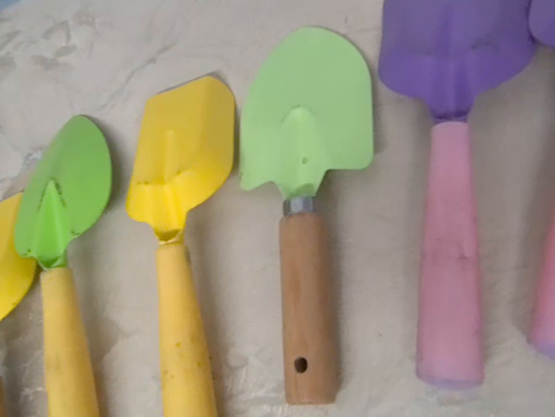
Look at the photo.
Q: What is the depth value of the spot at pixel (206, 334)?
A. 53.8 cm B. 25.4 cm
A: B
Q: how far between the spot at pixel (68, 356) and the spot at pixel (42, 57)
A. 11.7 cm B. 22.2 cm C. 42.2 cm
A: B
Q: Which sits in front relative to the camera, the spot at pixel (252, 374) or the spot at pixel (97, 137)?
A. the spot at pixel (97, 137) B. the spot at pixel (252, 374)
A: B
